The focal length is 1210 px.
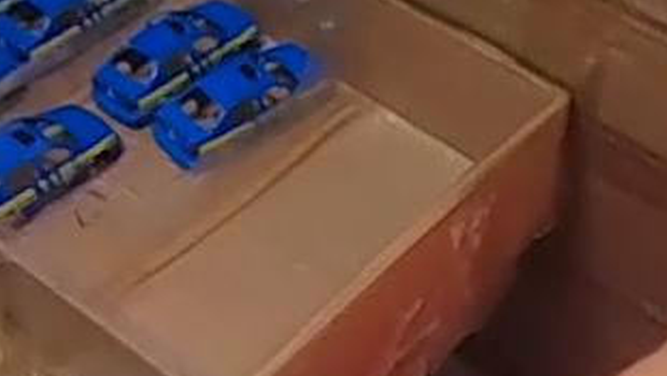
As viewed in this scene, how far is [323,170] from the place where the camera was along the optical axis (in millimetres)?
813

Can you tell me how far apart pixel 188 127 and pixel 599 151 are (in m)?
0.27

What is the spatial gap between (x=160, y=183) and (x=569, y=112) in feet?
0.85

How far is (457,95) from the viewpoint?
0.80m

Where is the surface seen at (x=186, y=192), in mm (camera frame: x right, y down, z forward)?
(-94, 3, 771)

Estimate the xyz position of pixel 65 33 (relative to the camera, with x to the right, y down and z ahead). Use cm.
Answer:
(-18.6, -10.8, 84.6)

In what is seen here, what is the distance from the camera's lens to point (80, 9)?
2.819 feet

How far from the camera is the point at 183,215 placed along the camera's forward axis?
2.479ft

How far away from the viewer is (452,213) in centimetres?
68.2

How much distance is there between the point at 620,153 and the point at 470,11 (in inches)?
5.13

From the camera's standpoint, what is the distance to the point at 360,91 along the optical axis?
85.8cm

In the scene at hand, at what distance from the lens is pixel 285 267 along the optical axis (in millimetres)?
734

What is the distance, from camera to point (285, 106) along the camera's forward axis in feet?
2.68

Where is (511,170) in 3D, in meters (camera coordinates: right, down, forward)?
(0.106, -0.010, 0.724)

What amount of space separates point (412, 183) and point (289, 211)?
3.48 inches

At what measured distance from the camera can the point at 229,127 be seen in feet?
2.60

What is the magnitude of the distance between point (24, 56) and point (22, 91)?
0.05 m
